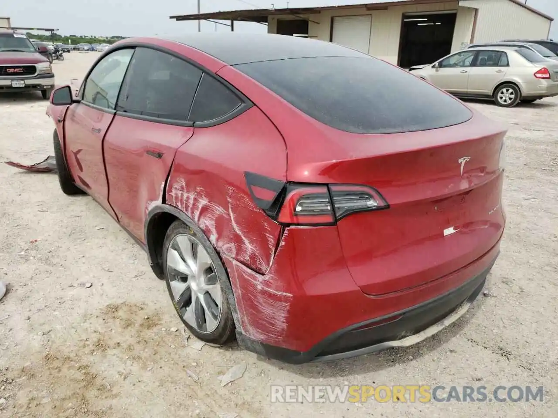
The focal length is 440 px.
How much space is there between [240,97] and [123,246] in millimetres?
2059

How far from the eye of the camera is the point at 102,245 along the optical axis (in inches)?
143

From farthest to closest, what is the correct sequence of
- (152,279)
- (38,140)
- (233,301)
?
(38,140), (152,279), (233,301)

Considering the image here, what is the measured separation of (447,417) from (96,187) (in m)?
2.98

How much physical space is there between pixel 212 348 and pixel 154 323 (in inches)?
17.5

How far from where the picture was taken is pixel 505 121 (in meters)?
9.54

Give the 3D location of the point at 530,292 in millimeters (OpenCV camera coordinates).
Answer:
(1735, 575, 3006)

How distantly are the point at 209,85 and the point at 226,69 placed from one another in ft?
0.41

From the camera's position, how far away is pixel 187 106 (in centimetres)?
239

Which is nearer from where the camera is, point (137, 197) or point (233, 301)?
point (233, 301)

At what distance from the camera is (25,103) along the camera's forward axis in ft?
37.4

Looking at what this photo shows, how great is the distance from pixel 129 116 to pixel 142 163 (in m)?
0.47

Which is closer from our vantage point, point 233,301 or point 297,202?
point 297,202

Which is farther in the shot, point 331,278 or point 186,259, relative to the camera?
point 186,259

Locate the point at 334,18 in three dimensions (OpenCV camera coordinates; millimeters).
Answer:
(2837, -9833, 22438)

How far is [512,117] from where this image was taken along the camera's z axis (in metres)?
10.2

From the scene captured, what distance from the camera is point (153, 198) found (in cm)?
253

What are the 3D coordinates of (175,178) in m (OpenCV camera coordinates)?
(-0.55, -0.16, 2.31)

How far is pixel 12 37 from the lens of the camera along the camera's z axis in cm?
1226

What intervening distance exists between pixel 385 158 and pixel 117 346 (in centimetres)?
179

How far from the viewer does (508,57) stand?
1133 centimetres

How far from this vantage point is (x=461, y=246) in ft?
6.70

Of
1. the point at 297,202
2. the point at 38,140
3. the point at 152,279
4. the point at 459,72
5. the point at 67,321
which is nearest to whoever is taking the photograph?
the point at 297,202
